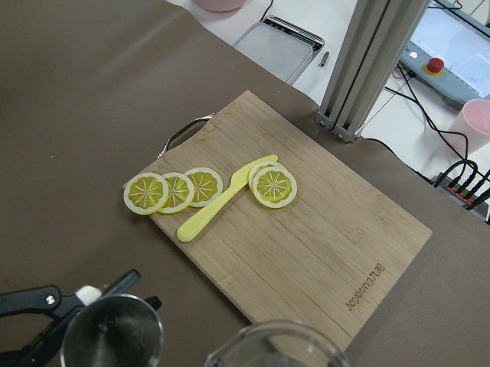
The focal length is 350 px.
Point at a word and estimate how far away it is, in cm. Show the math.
Location: (370, 280)
Edge pixels: (348, 308), (382, 265)
Apparent size = sqrt((382 - 348)^2 + (308 - 265)^2) = 55 px
Physical size ≈ 6.7 cm
Depth = focal length * physical size / apparent size = 350 * 6.7 / 55 = 42.6 cm
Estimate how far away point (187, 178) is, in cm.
46.0
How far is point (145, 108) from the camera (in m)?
0.543
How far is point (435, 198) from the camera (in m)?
0.486
